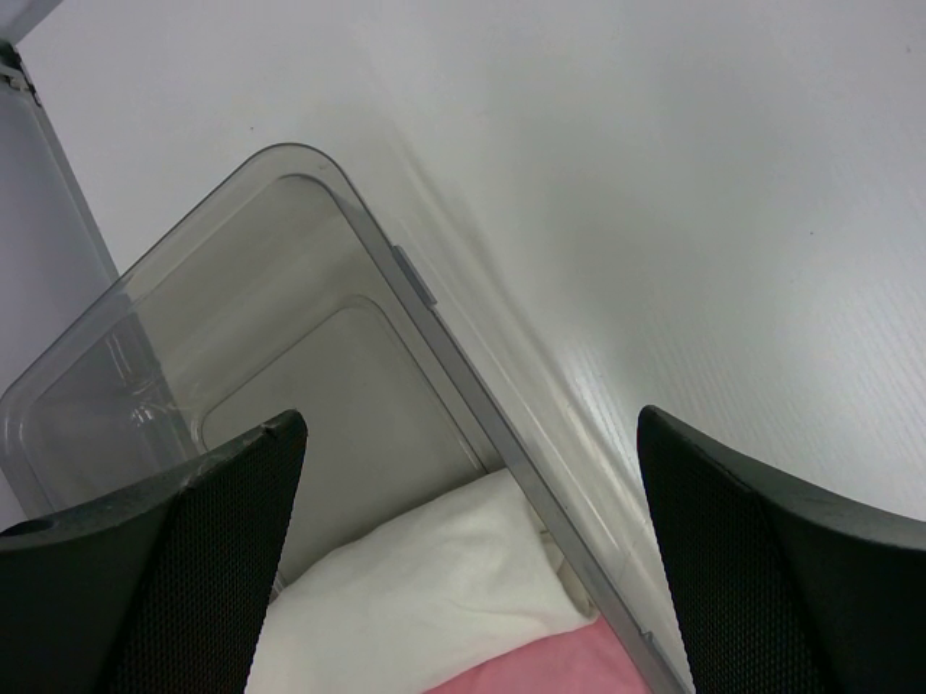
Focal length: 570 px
Operator: How far do the fingertips need to slide left or right to match up with the cream roll at column 436, row 579? No need to be exact. Write numbers in words.
Robot: left eighteen millimetres
Operator: Is the cream roll at column 436, row 579 beyond where the jaws end up after a 60 millimetres advance along their pointing direction? Reply YES or NO.
Robot: NO
Operator: I'd like the distance from the camera to the translucent grey bin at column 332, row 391. No need to be exact. Write numbers in words.
Robot: three hundred ninety-three millimetres
Operator: Tell me which way, left or right, the TCP should go for the translucent grey bin.
Robot: left
Operator: How far off is the bright pink roll at column 556, row 667 from the hand's fingertips? No need to be exact. Write numbers in words.
Robot: two hundred forty-nine millimetres
